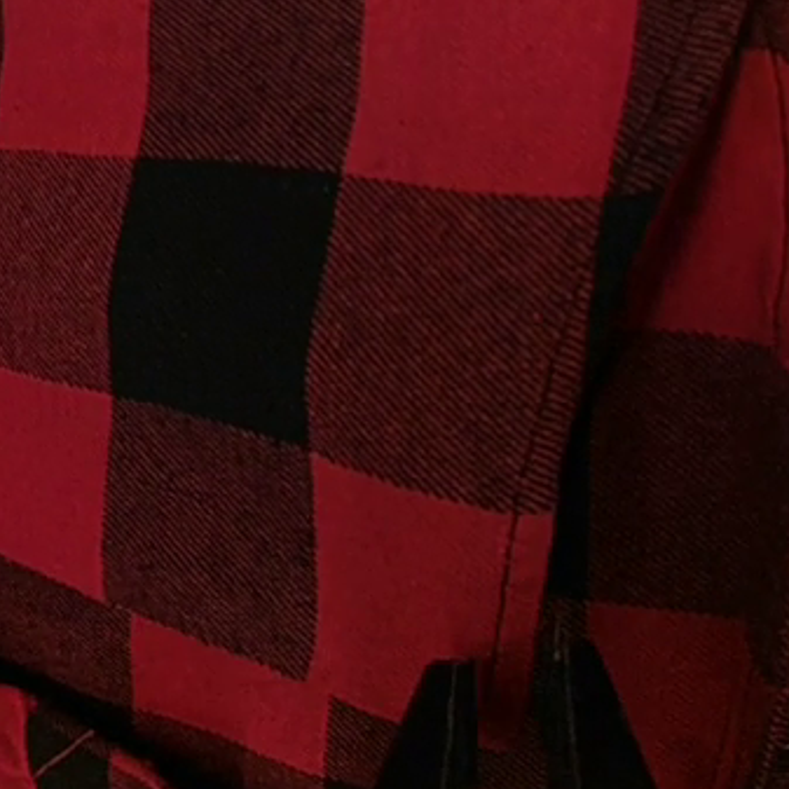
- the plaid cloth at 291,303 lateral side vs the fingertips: left
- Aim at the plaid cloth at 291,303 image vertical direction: up
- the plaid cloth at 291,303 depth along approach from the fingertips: 0.038 m
